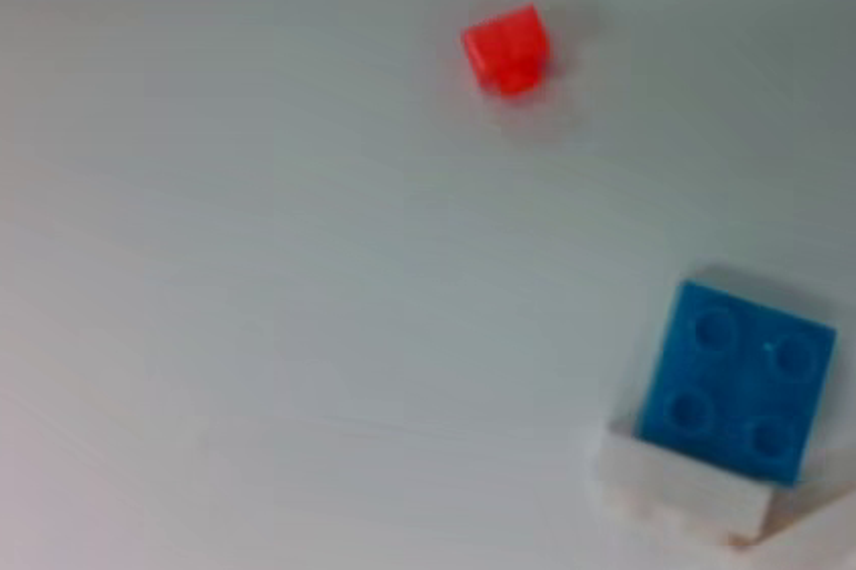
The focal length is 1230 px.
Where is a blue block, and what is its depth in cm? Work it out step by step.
Position in the image: (743, 366)
Opposite edges: (659, 360), (816, 409)
Size in pixels = sqrt((816 - 659)^2 + (409 - 360)^2) = 164 px
Real size: about 3.1 cm
Depth = focal length * real size / size in pixels = 1230 * 3.1 / 164 = 23.2 cm
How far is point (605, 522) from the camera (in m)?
0.239
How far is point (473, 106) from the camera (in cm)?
25.7
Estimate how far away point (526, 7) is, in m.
0.261
